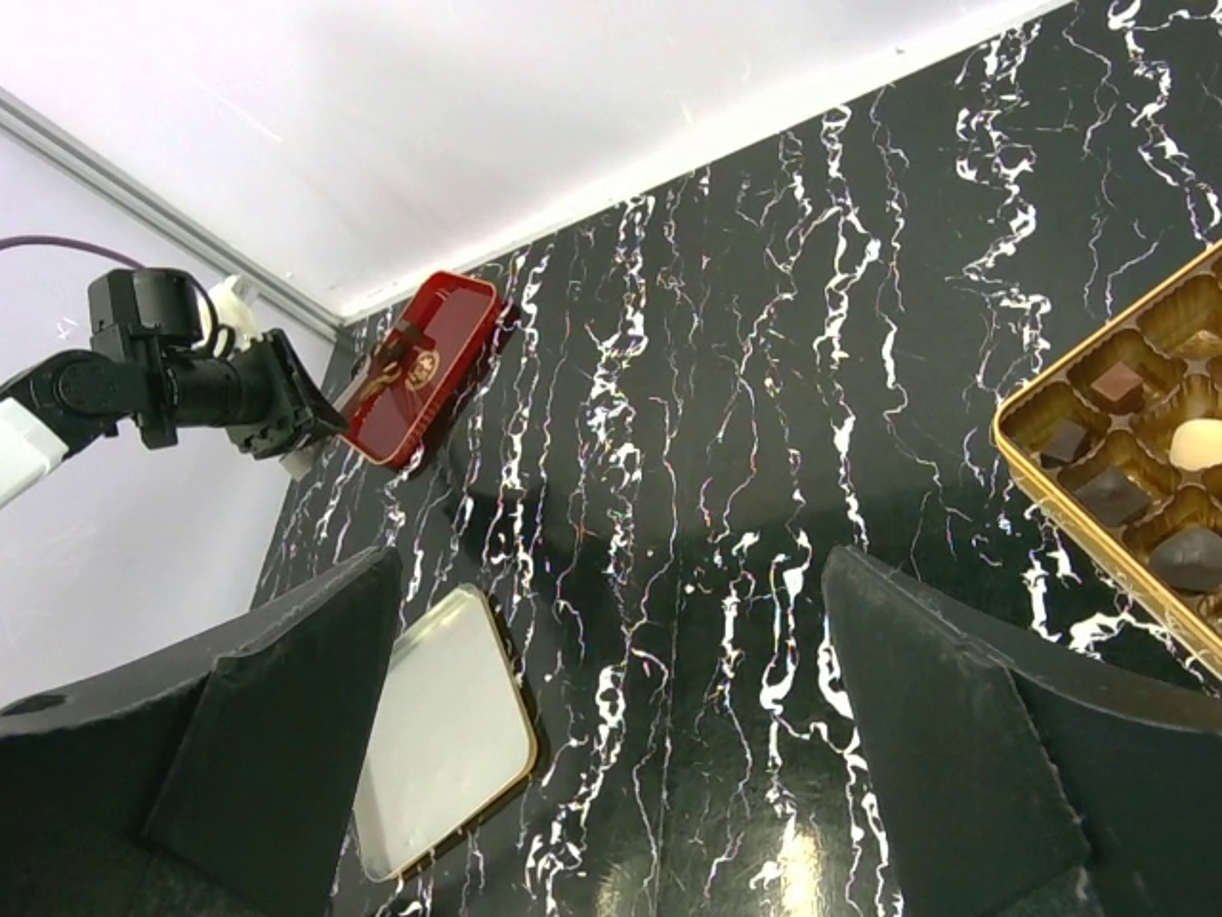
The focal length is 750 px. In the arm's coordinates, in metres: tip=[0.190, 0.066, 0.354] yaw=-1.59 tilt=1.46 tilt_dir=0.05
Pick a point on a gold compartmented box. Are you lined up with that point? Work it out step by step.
Gold compartmented box: at (1079, 425)
Going straight down, the gripper lands at: (985, 795)
Offset right in the picture ≈ 0.103 m
Offset up in the picture ≈ 0.177 m
Picture right, in the arm's axes = (cos(yaw), sin(yaw)) = (cos(-1.59), sin(-1.59)) = (-0.019, -1.000)
Picture up, in the arm's axes = (-sin(yaw), cos(yaw)) = (1.000, -0.019)
Move = offset right · picture right + offset up · picture up = 0.103 · (-0.019, -1.000) + 0.177 · (1.000, -0.019) = (0.175, -0.106) m
Target = tip + move = (0.190, 0.066) + (0.175, -0.106) = (0.365, -0.040) m
Distance to move = √(0.175² + (-0.106)²) = 0.205 m
Lined up (within 0.02 m)? 0.205 ≥ 0.02, so no
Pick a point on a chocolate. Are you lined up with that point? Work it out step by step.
Chocolate: at (1110, 495)
Going straight down, the gripper lands at: (985, 795)
Offset right in the picture ≈ 0.103 m
Offset up in the picture ≈ 0.131 m
Picture right, in the arm's axes = (cos(yaw), sin(yaw)) = (cos(-1.59), sin(-1.59)) = (-0.019, -1.000)
Picture up, in the arm's axes = (-sin(yaw), cos(yaw)) = (1.000, -0.019)
Move = offset right · picture right + offset up · picture up = 0.103 · (-0.019, -1.000) + 0.131 · (1.000, -0.019) = (0.129, -0.105) m
Target = tip + move = (0.190, 0.066) + (0.129, -0.105) = (0.319, -0.039) m
Distance to move = √(0.129² + (-0.105)²) = 0.166 m
Lined up (within 0.02 m)? 0.166 ≥ 0.02, so no
